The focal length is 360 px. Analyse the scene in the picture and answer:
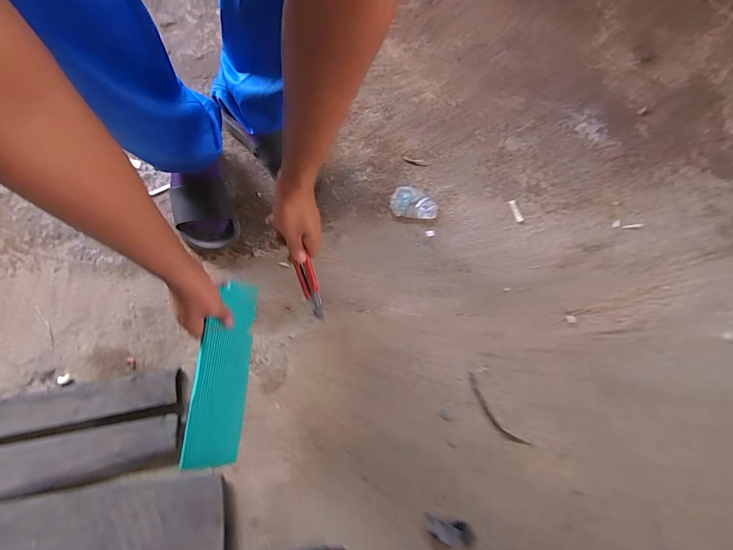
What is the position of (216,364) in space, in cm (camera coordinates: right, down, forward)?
(-23.3, 13.9, 55.2)

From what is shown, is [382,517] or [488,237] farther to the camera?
[488,237]

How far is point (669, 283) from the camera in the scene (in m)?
0.824

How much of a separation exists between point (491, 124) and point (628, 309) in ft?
1.693

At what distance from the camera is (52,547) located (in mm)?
527

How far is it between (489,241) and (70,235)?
33.32 inches

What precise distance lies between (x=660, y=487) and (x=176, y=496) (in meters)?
0.814

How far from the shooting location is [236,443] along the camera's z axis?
1.834 feet

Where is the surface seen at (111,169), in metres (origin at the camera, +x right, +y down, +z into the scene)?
(-0.239, -0.098, 0.331)

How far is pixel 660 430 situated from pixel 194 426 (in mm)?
802

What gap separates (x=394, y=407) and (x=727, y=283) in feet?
2.621

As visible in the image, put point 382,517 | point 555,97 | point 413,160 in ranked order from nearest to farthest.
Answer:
point 382,517, point 413,160, point 555,97

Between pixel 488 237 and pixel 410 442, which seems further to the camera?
pixel 488 237

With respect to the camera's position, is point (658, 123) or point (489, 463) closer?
point (489, 463)

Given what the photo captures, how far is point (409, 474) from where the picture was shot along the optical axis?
2.072ft

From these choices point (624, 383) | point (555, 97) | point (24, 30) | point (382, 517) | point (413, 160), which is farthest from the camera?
point (555, 97)

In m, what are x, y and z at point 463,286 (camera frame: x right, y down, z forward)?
(0.200, 0.024, 0.764)

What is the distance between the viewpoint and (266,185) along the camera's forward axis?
0.779m

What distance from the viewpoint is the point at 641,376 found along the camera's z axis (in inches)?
28.89

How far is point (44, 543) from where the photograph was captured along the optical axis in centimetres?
52.7

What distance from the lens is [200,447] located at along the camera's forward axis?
528 mm

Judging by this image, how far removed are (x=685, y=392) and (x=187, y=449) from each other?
881mm

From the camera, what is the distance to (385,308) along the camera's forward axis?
0.737m
